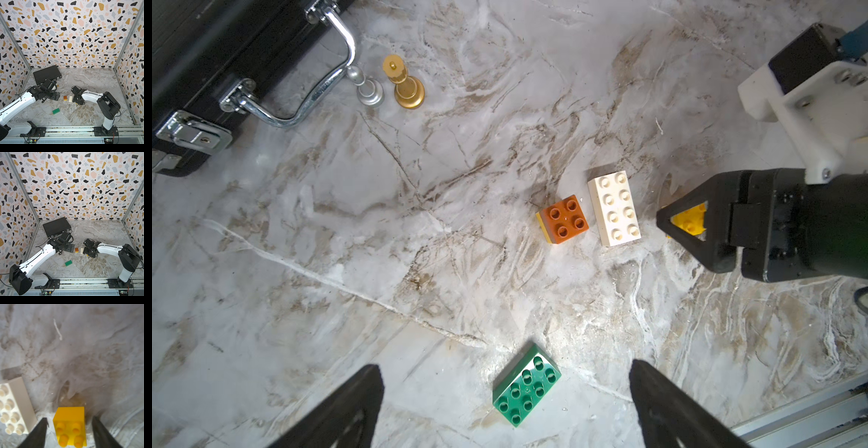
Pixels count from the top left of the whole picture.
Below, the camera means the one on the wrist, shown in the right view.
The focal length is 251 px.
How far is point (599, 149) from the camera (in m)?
0.262
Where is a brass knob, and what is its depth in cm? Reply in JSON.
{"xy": [405, 82], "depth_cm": 23.2}
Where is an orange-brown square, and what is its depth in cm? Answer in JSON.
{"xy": [565, 221], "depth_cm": 22.2}
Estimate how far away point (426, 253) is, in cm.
25.4
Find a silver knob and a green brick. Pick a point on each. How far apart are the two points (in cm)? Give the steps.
Silver knob: at (368, 90), depth ≈ 24.0 cm
Green brick: at (526, 388), depth ≈ 23.8 cm
Difference across the image ≈ 30.4 cm
Depth difference = 24.0 - 23.8 = 0.2 cm
Total distance = √(difference across the image² + depth difference²) = √(30.4² + 0.2²) = 30.4 cm
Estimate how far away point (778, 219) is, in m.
0.155
